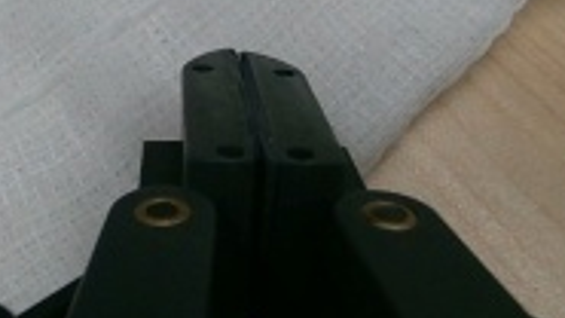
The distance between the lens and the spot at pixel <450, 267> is 6.5 cm.
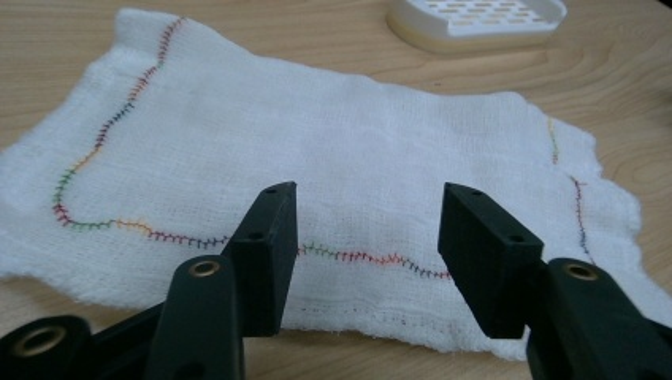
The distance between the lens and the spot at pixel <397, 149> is 17.0 cm.
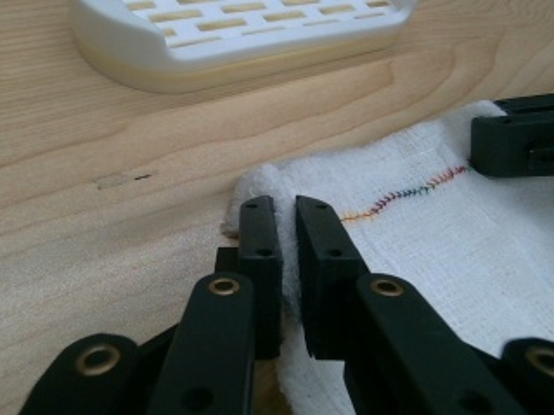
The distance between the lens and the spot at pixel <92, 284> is 9.5 cm.
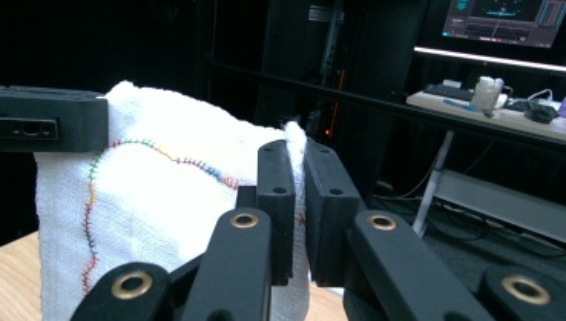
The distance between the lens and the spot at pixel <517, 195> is 143.3 cm.
